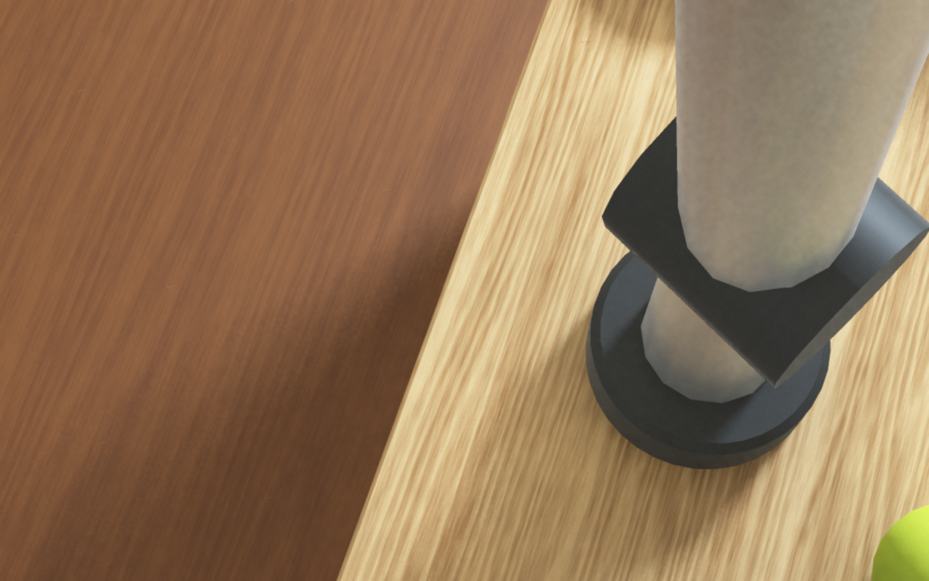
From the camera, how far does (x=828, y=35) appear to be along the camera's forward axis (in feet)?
1.15

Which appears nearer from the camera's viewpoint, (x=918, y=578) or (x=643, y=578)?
(x=918, y=578)

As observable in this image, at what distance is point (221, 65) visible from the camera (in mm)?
1730

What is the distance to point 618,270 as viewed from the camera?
0.77 meters

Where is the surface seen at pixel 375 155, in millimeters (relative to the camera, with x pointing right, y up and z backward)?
(-85, 130, -1701)

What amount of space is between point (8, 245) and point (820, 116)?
1364 mm

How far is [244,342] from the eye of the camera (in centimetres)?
164.0

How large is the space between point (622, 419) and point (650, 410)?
15 millimetres

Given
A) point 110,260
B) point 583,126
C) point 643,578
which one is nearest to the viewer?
point 643,578

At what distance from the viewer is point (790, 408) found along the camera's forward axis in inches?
29.49

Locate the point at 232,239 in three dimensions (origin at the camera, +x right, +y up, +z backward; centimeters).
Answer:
(-21.9, 4.8, -167.2)

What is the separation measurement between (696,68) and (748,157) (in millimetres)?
41

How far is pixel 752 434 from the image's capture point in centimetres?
74.5

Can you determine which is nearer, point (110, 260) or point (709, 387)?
point (709, 387)

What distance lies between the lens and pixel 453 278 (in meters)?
0.80

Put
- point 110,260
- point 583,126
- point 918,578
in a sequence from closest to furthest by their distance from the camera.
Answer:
point 918,578, point 583,126, point 110,260

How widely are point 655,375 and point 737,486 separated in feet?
0.22

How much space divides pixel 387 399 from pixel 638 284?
0.88 meters

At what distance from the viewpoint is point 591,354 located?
2.498 feet

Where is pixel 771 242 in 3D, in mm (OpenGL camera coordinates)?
(91, 14, -529)

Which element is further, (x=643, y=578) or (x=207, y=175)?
(x=207, y=175)

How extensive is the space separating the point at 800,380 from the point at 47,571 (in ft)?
3.24

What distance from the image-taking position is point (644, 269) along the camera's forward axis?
0.77m
